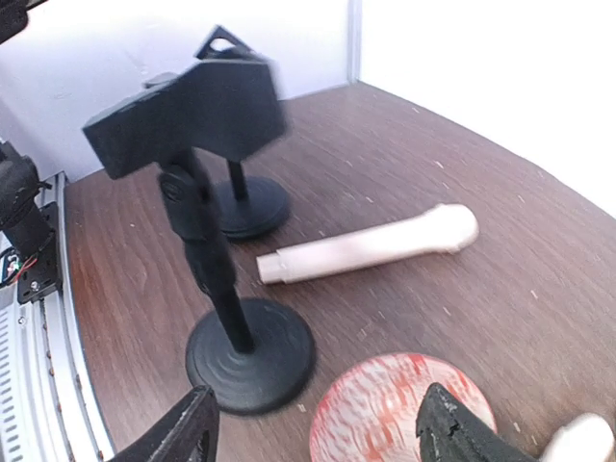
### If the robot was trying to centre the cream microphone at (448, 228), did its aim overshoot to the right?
no

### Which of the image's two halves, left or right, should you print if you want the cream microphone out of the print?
left

